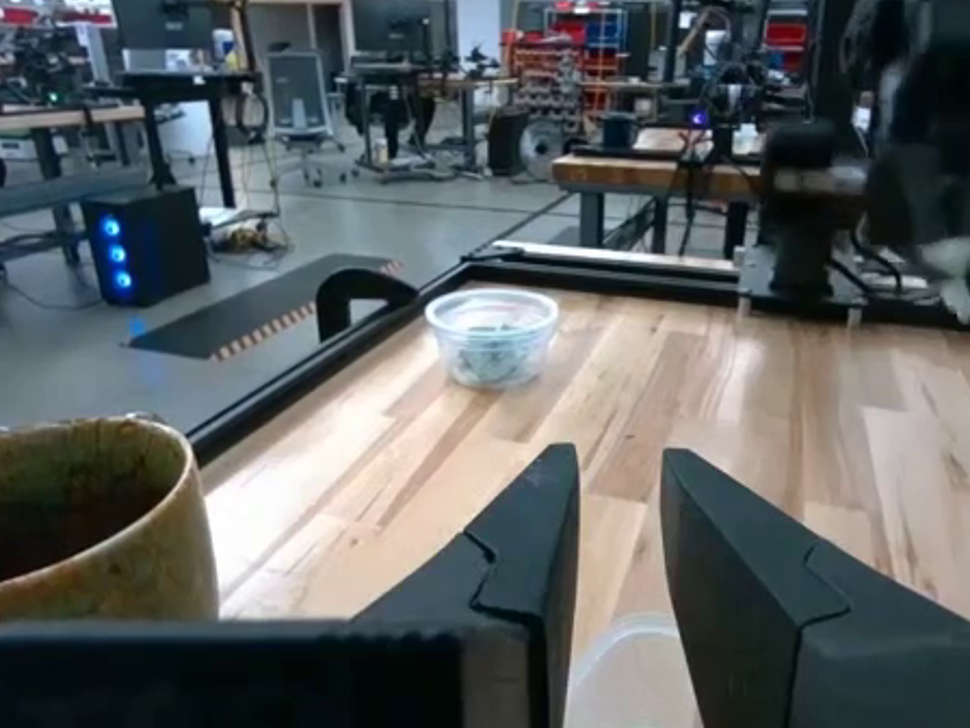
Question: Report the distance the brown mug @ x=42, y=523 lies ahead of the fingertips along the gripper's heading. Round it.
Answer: 12 cm

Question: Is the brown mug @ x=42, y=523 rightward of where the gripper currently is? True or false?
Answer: false

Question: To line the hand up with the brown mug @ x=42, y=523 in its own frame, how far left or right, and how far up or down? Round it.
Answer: 20 cm left; 9 cm down

